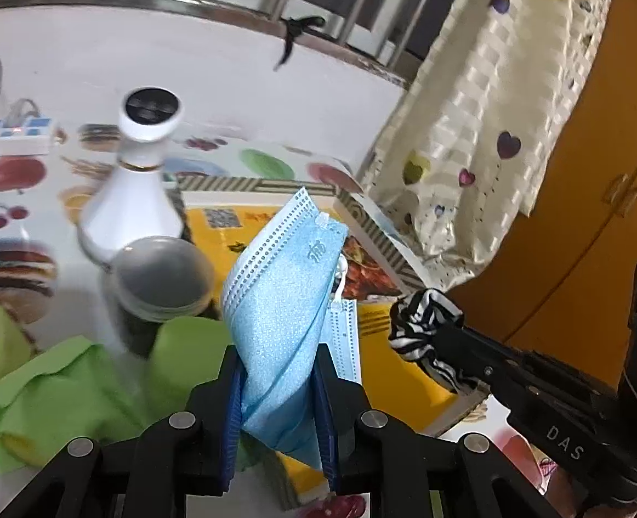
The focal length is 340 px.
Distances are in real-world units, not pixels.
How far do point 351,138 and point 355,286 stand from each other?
45.1cm

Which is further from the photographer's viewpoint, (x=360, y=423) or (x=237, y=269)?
(x=237, y=269)

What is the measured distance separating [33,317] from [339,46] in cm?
62.2

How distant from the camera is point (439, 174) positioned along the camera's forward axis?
28.24 inches

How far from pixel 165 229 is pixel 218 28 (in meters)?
0.396

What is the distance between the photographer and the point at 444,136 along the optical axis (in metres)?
0.644

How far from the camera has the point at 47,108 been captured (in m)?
0.361

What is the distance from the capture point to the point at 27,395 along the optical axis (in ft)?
0.356

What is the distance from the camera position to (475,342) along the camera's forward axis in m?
0.162

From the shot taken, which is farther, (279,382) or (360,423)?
(279,382)

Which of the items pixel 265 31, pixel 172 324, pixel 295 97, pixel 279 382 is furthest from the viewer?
pixel 295 97

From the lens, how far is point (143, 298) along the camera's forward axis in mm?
180

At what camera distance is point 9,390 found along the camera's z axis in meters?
0.102

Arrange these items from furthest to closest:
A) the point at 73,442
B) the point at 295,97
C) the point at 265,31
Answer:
the point at 295,97 > the point at 265,31 > the point at 73,442

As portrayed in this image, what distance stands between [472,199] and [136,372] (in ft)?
2.577

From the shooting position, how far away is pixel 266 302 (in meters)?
0.100

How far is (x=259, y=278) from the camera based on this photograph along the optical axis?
0.101 meters

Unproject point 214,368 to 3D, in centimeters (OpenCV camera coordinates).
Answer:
(-5.4, 5.8, 16.5)

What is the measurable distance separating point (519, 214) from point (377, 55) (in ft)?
2.001

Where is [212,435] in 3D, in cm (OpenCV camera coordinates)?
(-2.4, 4.3, 7.1)

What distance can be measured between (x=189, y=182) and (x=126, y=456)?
323 millimetres

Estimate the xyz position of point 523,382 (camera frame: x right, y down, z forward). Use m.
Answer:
(0.095, 0.054, 0.126)

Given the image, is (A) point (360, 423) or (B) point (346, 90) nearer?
(A) point (360, 423)
